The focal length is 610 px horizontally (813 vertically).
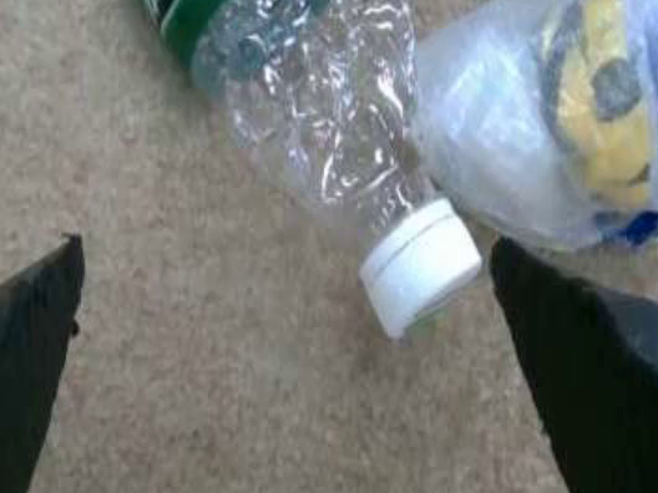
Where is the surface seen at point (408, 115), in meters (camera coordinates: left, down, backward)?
(-0.025, -0.033, -0.209)

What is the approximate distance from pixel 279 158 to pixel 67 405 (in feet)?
0.281

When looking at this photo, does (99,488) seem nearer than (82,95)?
Yes

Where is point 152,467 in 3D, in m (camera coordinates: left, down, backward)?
(0.050, 0.047, -0.166)

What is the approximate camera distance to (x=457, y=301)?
223mm

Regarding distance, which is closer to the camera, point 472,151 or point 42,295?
point 42,295

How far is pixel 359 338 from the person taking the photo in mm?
204

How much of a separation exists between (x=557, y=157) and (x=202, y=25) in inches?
4.62

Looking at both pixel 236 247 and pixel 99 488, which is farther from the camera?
pixel 236 247

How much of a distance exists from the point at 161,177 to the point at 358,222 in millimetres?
67

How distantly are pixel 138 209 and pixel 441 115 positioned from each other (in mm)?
101

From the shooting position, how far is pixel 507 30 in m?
0.206

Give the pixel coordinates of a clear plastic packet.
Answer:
(626, 115)

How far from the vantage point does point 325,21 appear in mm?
198

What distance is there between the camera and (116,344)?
17.5 cm

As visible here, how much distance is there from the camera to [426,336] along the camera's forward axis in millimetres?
213

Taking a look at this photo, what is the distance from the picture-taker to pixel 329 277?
0.684 ft

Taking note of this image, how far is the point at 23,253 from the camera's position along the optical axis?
17.4cm
